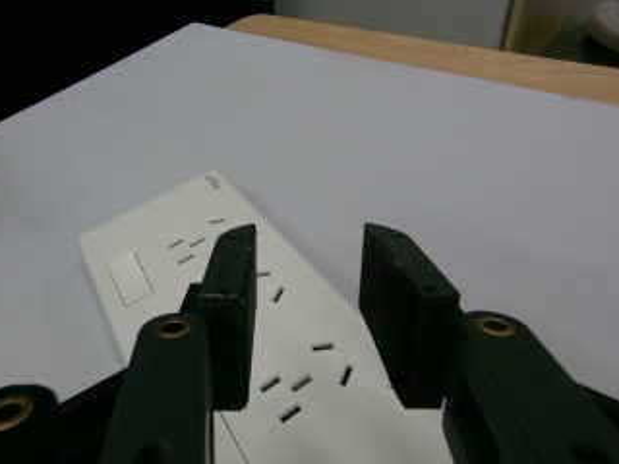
Operator: Checking: how far is the surface at (503, 39) from my camera right now?
Robot: 119.8 cm
Operator: I need the actual distance from the surface at (391, 285) to the power strip near (283, 339), not the on-screen one.
Robot: 8.1 cm
Operator: From where this photo was taken, how far away is the power strip near (283, 339)?
Robot: 15.8 cm
